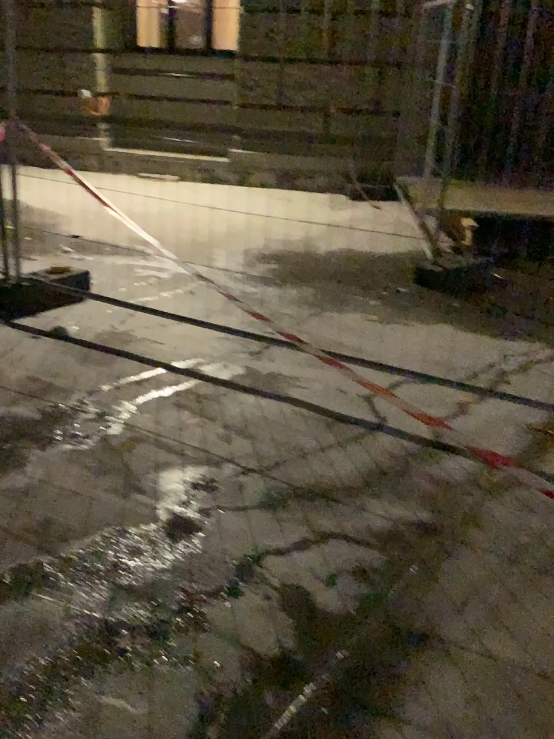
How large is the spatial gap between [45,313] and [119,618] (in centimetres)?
277

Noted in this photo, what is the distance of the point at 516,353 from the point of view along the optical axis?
4444mm

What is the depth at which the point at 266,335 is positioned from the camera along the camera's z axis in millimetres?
4299

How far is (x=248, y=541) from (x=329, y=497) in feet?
1.38

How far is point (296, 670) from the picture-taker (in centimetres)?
195

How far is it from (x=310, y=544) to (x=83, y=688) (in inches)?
34.8

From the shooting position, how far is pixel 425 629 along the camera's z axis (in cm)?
212

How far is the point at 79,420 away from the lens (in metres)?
3.23

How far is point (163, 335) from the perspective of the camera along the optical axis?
4224 mm

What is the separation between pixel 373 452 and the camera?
313cm

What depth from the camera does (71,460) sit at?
2896 millimetres

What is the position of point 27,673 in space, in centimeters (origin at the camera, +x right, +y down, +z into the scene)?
(-60, 73, 185)

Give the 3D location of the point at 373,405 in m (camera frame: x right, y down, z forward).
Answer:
(0.44, 0.16, 3.57)

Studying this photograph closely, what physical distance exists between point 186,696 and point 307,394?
194 cm

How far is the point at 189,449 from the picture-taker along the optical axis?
3.05m

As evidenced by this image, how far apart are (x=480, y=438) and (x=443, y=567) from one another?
1031mm

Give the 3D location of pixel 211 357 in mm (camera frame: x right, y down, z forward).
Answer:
(-332, -62, 3970)
